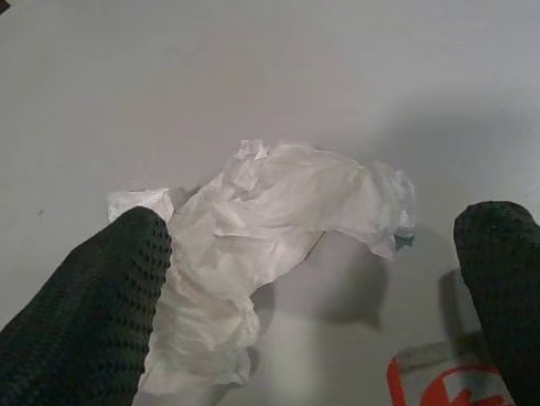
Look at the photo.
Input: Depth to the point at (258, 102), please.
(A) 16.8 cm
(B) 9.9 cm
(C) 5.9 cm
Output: (A)
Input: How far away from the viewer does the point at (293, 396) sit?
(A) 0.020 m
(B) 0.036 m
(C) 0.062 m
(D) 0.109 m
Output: (D)
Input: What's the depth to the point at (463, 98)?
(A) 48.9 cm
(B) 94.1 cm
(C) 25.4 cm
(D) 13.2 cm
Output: (D)
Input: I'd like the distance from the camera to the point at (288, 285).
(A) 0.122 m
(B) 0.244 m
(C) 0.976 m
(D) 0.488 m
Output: (A)
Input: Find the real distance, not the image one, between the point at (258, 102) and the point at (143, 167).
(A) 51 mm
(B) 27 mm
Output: (A)
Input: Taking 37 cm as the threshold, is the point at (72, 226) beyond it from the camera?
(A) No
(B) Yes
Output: (A)
